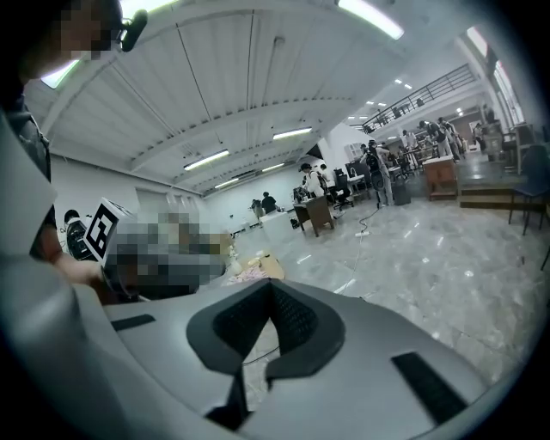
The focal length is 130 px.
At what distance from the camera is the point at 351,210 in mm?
3235

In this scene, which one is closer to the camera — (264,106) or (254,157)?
(264,106)

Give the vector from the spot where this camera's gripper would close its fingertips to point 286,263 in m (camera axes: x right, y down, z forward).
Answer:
(0.235, 0.722, 1.989)

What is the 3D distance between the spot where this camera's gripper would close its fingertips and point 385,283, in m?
1.411

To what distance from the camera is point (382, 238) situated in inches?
59.30

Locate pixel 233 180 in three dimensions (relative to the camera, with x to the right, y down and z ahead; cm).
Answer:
(-151.3, -137.9, 478.7)

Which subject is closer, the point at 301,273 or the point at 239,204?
the point at 301,273

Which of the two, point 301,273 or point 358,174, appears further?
point 358,174

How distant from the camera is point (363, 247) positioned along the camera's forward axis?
1.552 m

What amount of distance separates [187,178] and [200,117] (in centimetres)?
243.7

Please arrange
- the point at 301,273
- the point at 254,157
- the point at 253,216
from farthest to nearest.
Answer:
the point at 253,216, the point at 254,157, the point at 301,273

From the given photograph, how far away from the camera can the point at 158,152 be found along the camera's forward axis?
1898 millimetres

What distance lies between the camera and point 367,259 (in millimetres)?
1319

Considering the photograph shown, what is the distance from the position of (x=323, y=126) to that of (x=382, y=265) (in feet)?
14.727

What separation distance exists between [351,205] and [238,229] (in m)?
4.038

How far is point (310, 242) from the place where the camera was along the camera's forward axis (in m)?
2.450

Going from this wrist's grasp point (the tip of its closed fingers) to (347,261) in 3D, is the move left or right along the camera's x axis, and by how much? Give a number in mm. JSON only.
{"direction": "right", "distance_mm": 942}

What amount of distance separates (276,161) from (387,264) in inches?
186.79

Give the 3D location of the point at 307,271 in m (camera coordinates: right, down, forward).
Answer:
(0.463, 0.733, 1.657)

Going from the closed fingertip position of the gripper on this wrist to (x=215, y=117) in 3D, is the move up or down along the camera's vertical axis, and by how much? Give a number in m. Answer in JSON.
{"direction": "up", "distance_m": 1.922}

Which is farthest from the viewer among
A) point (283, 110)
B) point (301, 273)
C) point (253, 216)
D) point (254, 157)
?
point (253, 216)

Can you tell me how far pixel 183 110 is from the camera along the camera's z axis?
1483 mm

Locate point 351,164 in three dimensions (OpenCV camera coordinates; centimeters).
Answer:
(251.7, -168.7, 367.6)

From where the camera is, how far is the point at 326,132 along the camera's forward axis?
3.843m

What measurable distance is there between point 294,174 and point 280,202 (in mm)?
1249

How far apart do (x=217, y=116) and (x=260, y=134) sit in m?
1.553

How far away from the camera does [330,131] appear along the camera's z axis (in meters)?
3.676
